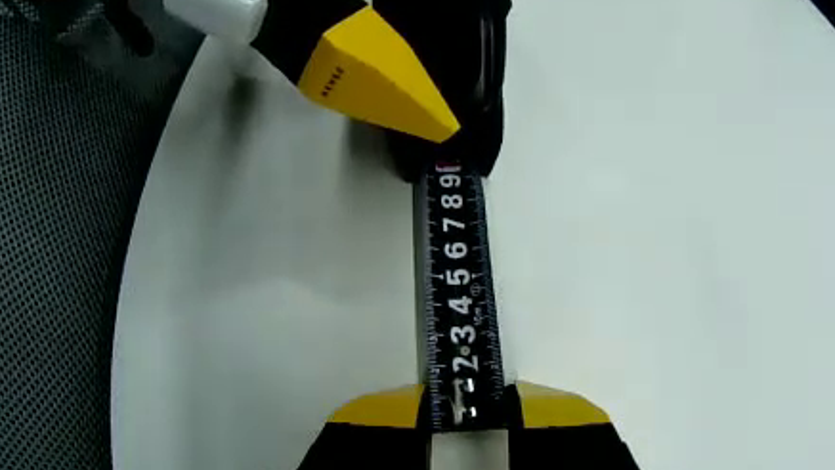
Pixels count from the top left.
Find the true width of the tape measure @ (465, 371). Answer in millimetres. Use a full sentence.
The tape measure @ (465, 371) is roughly 23 mm across.

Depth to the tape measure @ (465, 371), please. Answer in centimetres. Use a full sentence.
The estimated depth of the tape measure @ (465, 371) from the camera is 11.4 cm.

